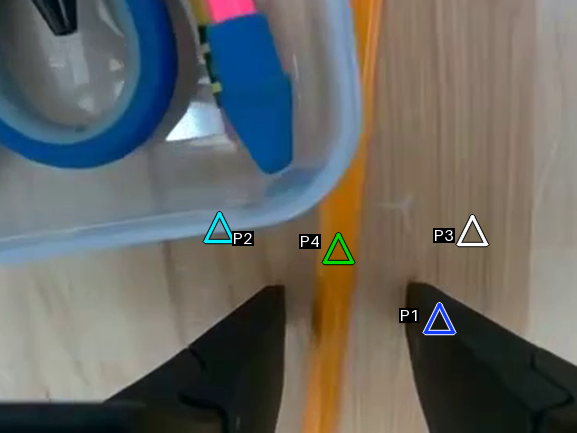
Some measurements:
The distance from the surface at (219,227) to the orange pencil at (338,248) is 2.4 centimeters.
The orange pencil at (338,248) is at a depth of 10.2 centimeters.
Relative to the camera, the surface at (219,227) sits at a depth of 10.0 centimeters.
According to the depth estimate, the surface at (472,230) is 10.0 centimeters from the camera.
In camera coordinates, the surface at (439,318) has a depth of 8.6 centimeters.
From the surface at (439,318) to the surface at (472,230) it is 2.3 centimeters.
